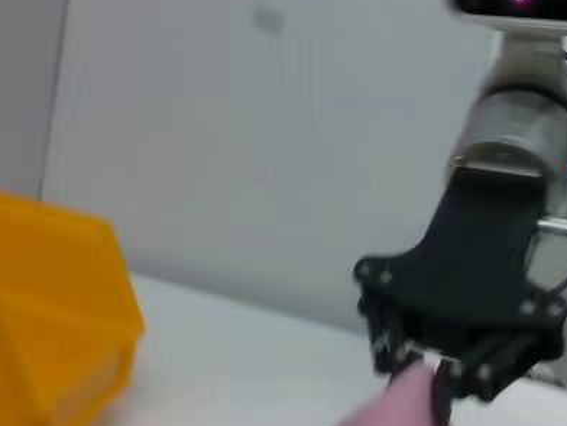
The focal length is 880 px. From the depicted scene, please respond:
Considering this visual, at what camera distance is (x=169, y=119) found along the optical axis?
0.846 metres

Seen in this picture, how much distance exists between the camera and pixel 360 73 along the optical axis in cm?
81.5

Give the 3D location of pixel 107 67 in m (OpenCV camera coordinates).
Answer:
(-0.170, -0.141, 0.844)

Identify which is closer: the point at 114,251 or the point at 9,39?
the point at 114,251

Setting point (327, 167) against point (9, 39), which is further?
point (327, 167)

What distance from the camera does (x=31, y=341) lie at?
543 mm

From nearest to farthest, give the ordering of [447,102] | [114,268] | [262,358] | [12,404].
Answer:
[12,404], [114,268], [262,358], [447,102]

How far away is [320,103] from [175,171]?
155mm

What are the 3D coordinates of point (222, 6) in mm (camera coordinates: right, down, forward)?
(-57, -193, 820)

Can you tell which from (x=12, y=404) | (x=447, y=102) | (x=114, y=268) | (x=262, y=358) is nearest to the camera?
(x=12, y=404)

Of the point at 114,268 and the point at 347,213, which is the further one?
the point at 347,213

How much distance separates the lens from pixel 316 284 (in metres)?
0.855

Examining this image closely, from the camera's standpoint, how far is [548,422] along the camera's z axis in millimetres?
711

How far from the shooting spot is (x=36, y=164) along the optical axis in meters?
0.849

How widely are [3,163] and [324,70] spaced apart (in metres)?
0.305

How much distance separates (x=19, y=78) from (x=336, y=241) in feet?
1.080

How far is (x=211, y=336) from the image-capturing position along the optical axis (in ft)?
2.396

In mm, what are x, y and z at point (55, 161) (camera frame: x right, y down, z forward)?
(-227, -51, 866)

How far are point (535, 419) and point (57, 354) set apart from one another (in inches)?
15.07

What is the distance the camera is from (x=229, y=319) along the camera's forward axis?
2.559ft

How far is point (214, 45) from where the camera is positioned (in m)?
0.828

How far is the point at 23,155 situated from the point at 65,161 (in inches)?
2.20

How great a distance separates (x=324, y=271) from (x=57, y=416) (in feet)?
1.460
